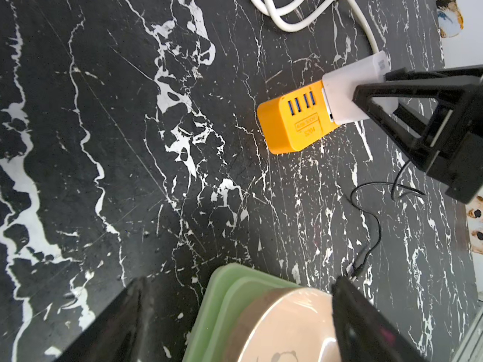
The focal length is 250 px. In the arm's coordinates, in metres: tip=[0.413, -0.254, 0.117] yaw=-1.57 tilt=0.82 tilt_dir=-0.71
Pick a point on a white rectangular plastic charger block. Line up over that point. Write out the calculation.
White rectangular plastic charger block: pixel (368, 70)
Going straight down, the gripper lands at: (161, 239)
Error right in the image ≈ 0.144 m
Error up in the image ≈ 0.126 m
Image right, in the arm's axes = (cos(yaw), sin(yaw)) = (cos(-1.57), sin(-1.57)) = (0.001, -1.000)
Image up, in the arm's axes = (-sin(yaw), cos(yaw)) = (1.000, 0.001)
Move = error right * image right + error up * image up = 0.144 * (0.001, -1.000) + 0.126 * (1.000, 0.001) = (0.126, -0.144) m
Target = tip + move = (0.413, -0.254) + (0.126, -0.144) = (0.539, -0.398) m
Length of the move = sqrt(0.126^2 + (-0.144)^2) = 0.191 m
Already lined up (within 0.02 m)? 0.191 >= 0.02, so no
